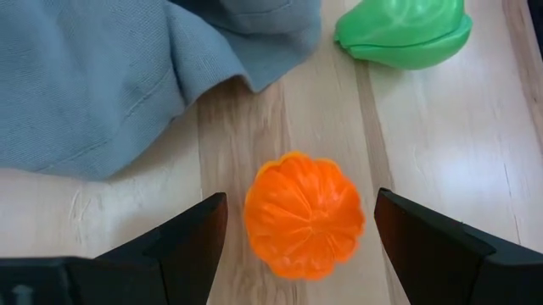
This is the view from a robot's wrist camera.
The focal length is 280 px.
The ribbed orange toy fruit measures 5 centimetres across.
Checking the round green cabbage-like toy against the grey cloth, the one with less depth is the grey cloth.
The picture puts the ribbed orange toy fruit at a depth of 10 centimetres.
